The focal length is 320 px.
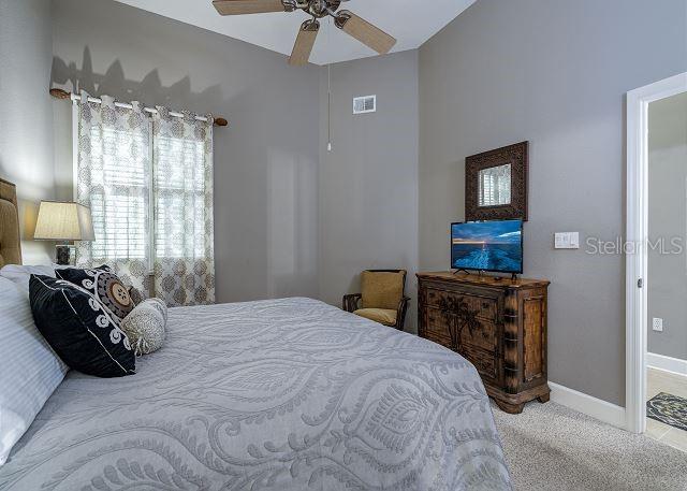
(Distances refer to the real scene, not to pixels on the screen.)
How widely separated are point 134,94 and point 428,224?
126 inches

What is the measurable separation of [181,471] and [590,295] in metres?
2.55

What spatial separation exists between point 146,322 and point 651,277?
408 centimetres

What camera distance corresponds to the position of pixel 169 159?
10.1 feet

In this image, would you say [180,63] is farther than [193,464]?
Yes

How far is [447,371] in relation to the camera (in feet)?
3.94

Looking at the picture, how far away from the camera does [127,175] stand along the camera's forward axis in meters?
2.90

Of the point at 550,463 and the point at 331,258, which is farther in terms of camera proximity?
the point at 331,258

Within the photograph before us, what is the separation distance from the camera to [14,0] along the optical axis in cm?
203

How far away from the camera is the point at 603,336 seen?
216cm

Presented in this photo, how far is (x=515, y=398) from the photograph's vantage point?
2232 mm

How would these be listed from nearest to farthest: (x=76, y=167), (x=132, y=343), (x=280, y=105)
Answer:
(x=132, y=343)
(x=76, y=167)
(x=280, y=105)

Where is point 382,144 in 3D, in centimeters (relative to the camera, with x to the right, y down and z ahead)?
(47, -122, 391)

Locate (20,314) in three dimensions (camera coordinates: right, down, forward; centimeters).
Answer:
(-94, 20, 94)

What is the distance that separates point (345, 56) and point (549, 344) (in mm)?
3657

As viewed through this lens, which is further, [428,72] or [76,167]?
[428,72]

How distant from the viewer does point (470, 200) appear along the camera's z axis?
120 inches

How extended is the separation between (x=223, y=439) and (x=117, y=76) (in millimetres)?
3461

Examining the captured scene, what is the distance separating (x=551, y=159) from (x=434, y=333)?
167 cm

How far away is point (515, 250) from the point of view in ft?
8.04

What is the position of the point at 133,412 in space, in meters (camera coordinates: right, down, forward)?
(-0.54, 0.42, 0.82)

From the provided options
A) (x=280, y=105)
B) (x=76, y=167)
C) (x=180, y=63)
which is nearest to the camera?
(x=76, y=167)

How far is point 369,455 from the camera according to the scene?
3.04ft
